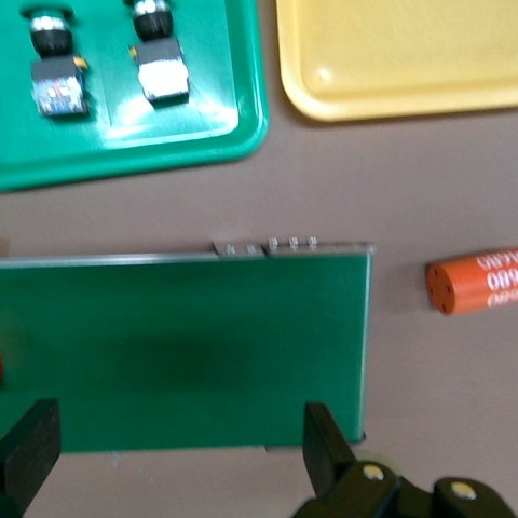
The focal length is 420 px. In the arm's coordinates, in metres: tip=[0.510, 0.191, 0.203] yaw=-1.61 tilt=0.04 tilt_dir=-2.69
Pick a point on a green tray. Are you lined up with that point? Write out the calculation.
Green tray: at (104, 151)
Where the gripper would land: (192, 315)
Gap right in the picture ≈ -0.072 m
Gap up in the picture ≈ 0.122 m
Picture right, in the arm's axes = (cos(yaw), sin(yaw)) = (cos(-1.61), sin(-1.61)) = (-0.039, -0.999)
Picture up, in the arm's axes = (-sin(yaw), cos(yaw)) = (0.999, -0.039)
Move = gap right × picture right + gap up × picture up = -0.072 × (-0.039, -0.999) + 0.122 × (0.999, -0.039) = (0.125, 0.067) m
Goal = tip + move = (0.510, 0.191) + (0.125, 0.067) = (0.635, 0.258) m
Length of the move = √(0.125² + 0.067²) = 0.142 m
Lined up (within 0.02 m)? 0.142 ≥ 0.02, so no
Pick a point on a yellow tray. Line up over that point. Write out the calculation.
Yellow tray: at (416, 66)
Where the gripper would land: (192, 315)
Gap right in the picture ≈ 0.185 m
Gap up in the picture ≈ 0.189 m
Picture right, in the arm's axes = (cos(yaw), sin(yaw)) = (cos(-1.61), sin(-1.61)) = (-0.039, -0.999)
Picture up, in the arm's axes = (-sin(yaw), cos(yaw)) = (0.999, -0.039)
Move = gap right × picture right + gap up × picture up = 0.185 × (-0.039, -0.999) + 0.189 × (0.999, -0.039) = (0.182, -0.192) m
Goal = tip + move = (0.510, 0.191) + (0.182, -0.192) = (0.692, -0.001) m
Length of the move = √(0.182² + (-0.192)²) = 0.265 m
Lined up before moving (within 0.02 m)? 0.265 ≥ 0.02, so no
